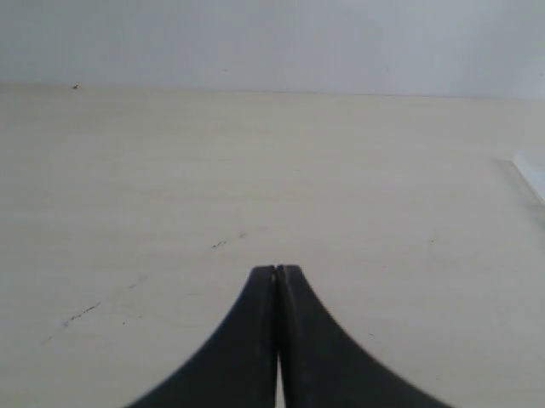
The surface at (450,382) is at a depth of 11.1 in.
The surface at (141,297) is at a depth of 12.9 in.
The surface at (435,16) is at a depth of 24.2 in.
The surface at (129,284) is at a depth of 13.2 in.
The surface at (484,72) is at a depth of 26.4 in.
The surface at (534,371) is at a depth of 11.5 in.
